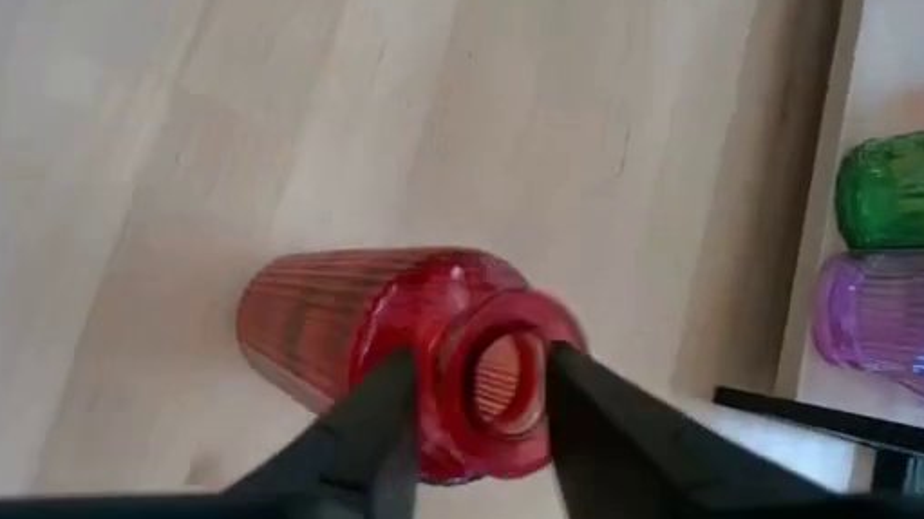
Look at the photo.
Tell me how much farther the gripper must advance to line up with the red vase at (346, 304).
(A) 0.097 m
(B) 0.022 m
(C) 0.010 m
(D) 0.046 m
B

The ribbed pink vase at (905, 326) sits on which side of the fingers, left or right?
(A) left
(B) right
B

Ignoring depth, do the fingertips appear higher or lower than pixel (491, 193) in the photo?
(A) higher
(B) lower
B

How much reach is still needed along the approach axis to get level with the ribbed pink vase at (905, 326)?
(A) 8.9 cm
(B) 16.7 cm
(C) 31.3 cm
B

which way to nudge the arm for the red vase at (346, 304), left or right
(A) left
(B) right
A

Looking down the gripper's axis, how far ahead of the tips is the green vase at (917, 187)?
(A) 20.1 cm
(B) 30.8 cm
A

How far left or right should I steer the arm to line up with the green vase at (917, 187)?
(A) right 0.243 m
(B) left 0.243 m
A

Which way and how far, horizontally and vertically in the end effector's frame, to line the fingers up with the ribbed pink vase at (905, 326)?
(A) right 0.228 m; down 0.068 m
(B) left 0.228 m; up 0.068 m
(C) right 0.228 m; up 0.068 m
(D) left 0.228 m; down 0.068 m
A

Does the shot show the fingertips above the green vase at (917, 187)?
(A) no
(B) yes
A

